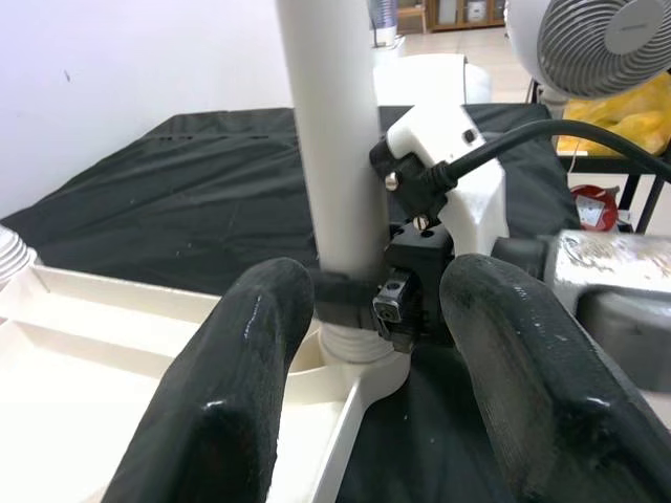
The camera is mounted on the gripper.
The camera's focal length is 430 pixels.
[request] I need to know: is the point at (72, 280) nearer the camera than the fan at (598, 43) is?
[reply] Yep
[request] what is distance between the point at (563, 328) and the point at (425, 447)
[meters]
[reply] About 0.169 meters
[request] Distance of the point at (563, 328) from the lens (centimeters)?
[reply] About 6.4 centimeters
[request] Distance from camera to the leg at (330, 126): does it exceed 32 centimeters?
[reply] Nope
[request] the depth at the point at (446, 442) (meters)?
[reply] About 0.210 meters
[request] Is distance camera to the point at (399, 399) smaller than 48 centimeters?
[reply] Yep
